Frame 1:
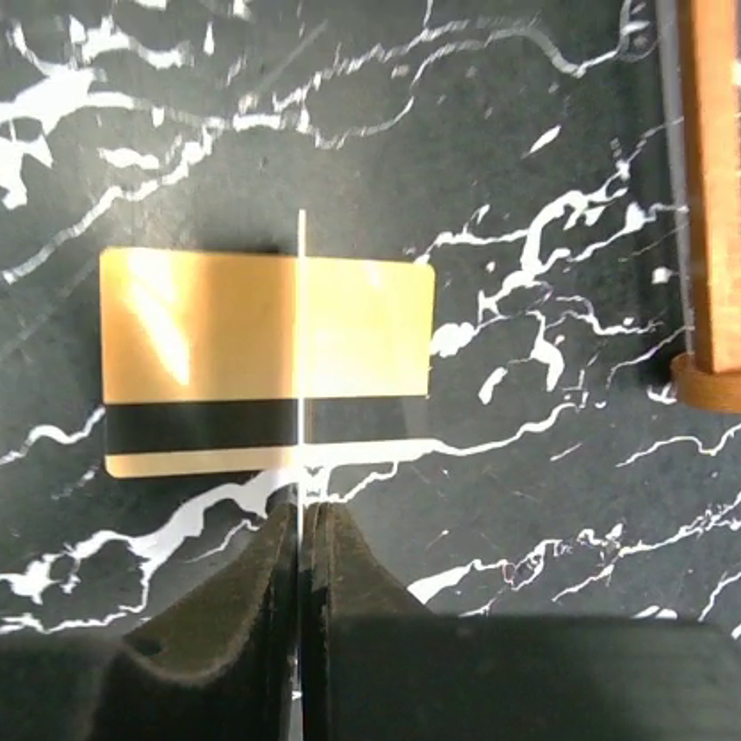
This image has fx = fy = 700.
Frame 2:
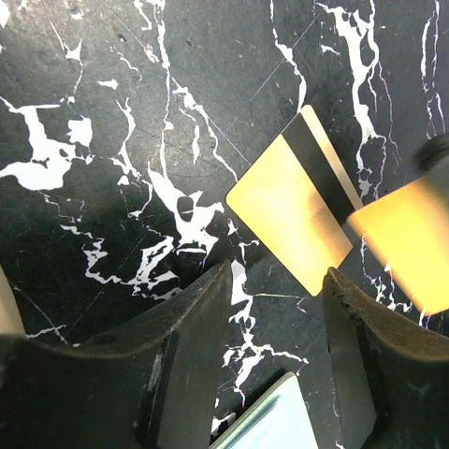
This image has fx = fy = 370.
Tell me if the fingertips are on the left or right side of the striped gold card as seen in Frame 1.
right
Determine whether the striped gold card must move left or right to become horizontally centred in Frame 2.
left
